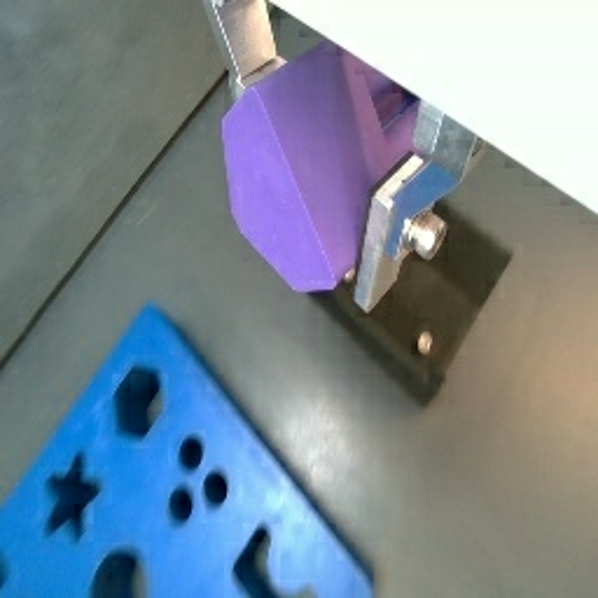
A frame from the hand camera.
Prompt: Would you say point [276, 421] or point [248, 68] is farther from the camera?
Response: point [276, 421]

Prompt: Compare the depth of point [302, 232] and point [148, 94]. Which is farther?
Response: point [148, 94]

Prompt: How far off is point [148, 94] from point [248, 68], in cm? Just the number.
Response: 28.6

Prompt: please estimate depth for point [400, 433]
Use cm. Just the number.
Response: 28.4

Prompt: Depth estimate for point [379, 363], please. Use cm. Just the number.
Response: 30.1

